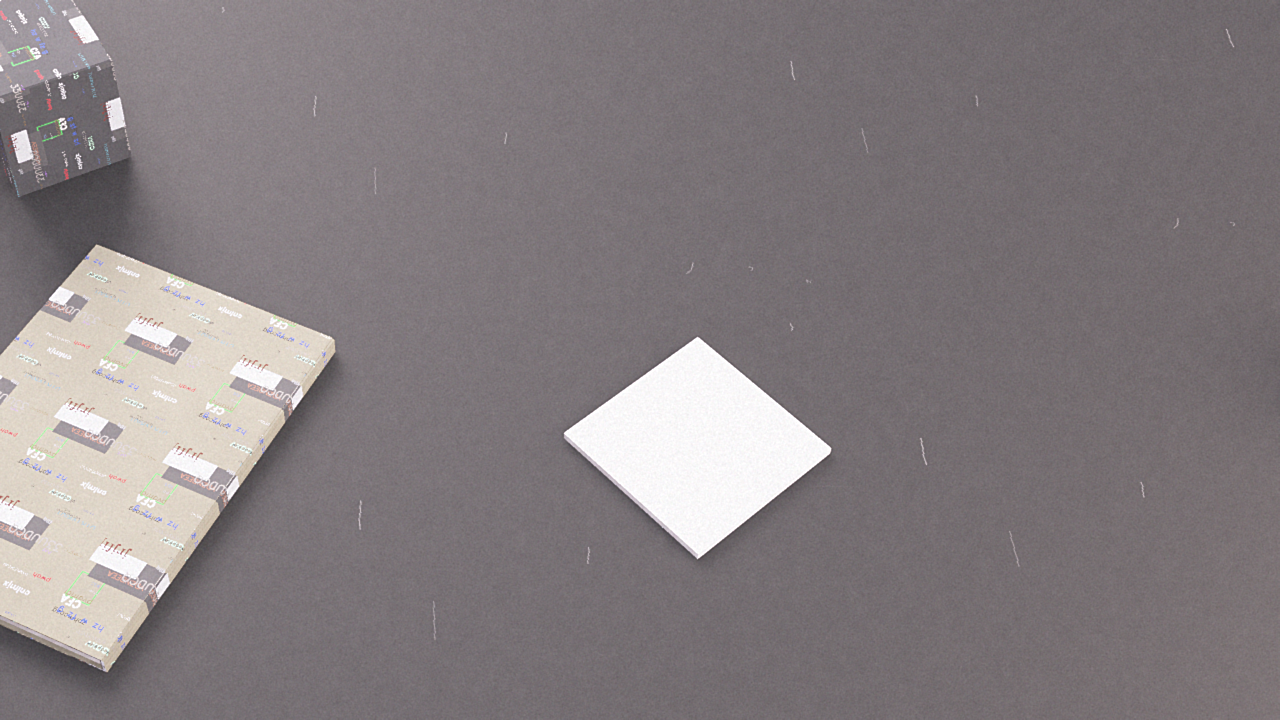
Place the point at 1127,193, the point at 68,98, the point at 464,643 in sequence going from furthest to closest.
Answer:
the point at 1127,193
the point at 68,98
the point at 464,643

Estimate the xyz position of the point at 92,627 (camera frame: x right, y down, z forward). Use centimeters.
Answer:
(-24.8, 12.1, 82.8)

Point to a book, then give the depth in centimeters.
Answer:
(130, 442), 89.2 centimeters

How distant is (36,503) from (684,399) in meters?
0.321

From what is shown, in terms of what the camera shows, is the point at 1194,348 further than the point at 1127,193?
No

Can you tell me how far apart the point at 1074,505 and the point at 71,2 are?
59.6cm

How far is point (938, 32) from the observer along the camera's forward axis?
114.2 centimetres

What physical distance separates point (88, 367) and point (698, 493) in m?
0.312

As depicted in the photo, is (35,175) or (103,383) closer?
(103,383)

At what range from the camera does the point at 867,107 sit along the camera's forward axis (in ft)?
3.592

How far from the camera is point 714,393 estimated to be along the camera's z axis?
94.6cm

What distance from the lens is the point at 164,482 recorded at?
87.9 cm

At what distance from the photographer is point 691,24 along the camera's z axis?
1130 mm

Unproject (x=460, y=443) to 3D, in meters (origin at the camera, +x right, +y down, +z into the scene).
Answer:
(-0.090, 0.042, 0.919)

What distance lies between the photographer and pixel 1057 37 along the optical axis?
1147 mm

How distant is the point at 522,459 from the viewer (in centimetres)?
91.6

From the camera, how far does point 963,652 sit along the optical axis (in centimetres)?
86.5

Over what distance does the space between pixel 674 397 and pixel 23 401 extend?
0.324m
